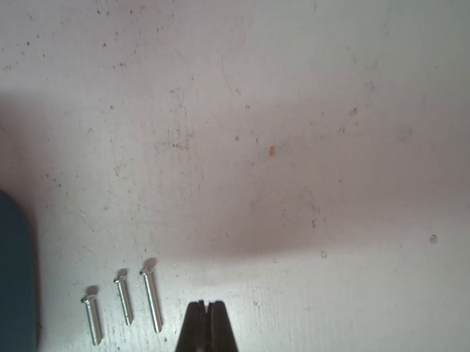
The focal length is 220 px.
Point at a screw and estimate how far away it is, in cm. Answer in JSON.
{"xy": [89, 298], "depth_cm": 14.9}
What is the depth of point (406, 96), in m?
0.16
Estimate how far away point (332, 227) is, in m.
0.15
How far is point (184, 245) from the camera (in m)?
0.15
